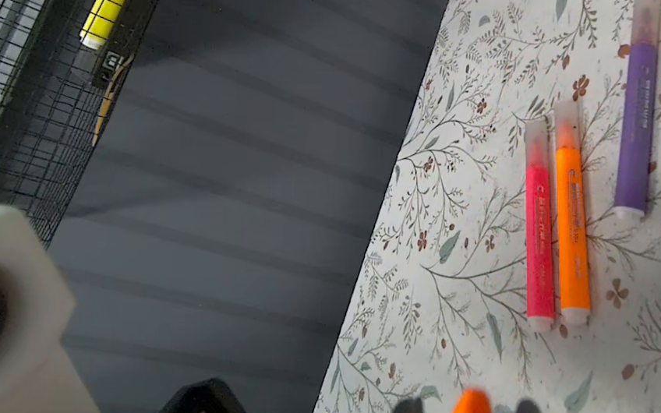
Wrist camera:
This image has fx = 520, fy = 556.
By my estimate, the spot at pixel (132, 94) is 58.3 cm from the camera.
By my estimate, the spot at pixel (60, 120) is 57.1 cm from the camera.
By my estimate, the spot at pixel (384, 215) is 57.6 cm from the camera.
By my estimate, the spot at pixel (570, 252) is 27.2 cm from the camera.
